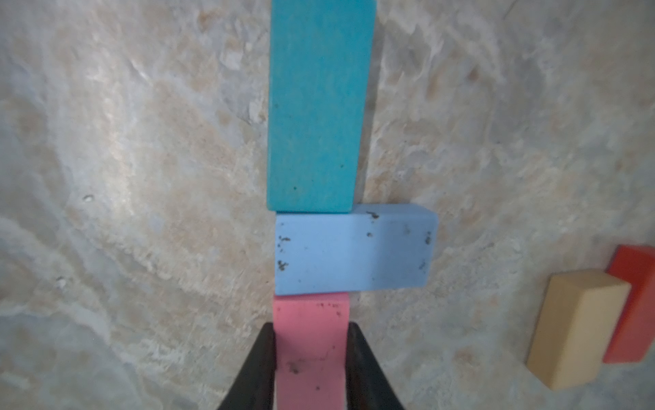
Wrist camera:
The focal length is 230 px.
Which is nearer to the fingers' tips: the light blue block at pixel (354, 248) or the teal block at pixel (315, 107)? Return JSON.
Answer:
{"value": "light blue block"}
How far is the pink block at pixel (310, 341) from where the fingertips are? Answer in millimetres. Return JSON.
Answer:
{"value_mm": 7}
